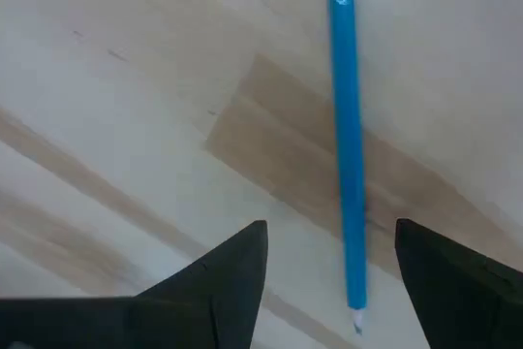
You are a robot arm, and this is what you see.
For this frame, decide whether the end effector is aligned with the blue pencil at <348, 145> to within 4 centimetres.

yes

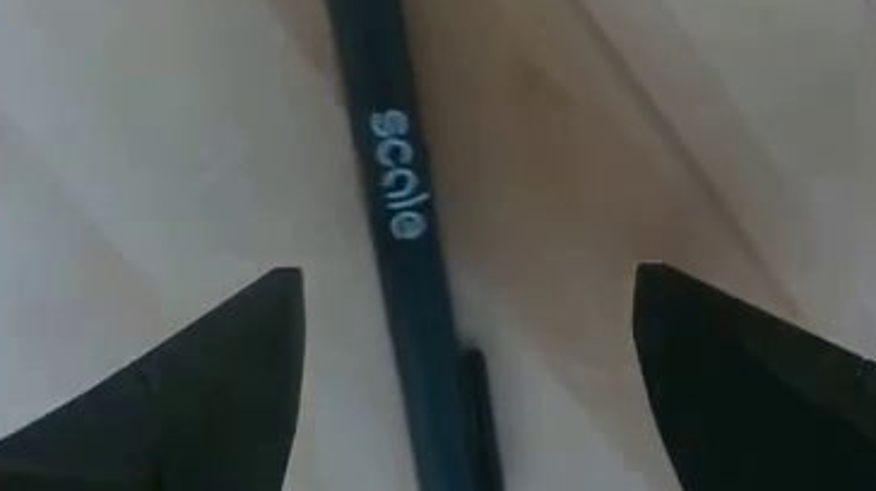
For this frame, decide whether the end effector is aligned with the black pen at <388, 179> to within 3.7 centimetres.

yes

